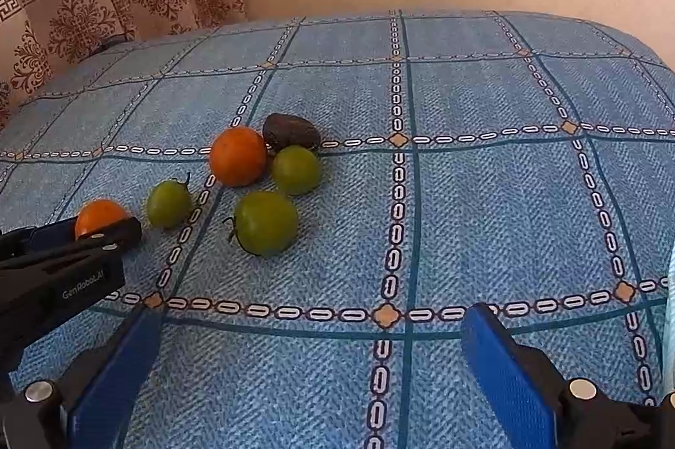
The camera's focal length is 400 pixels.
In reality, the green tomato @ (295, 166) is 3 cm wide.
